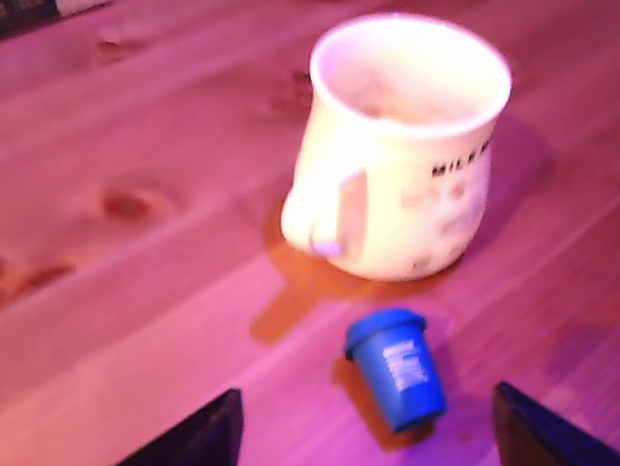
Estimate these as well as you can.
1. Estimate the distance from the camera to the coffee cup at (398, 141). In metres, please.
About 0.230 m
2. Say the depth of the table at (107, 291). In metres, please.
About 0.283 m
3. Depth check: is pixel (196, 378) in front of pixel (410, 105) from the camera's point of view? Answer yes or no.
Yes
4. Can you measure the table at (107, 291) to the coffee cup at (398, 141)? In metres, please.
About 0.148 m
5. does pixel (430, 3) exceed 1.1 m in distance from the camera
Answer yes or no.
No
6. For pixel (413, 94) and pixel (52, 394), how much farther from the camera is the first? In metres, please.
About 0.053 m
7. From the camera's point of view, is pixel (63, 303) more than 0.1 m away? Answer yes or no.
Yes
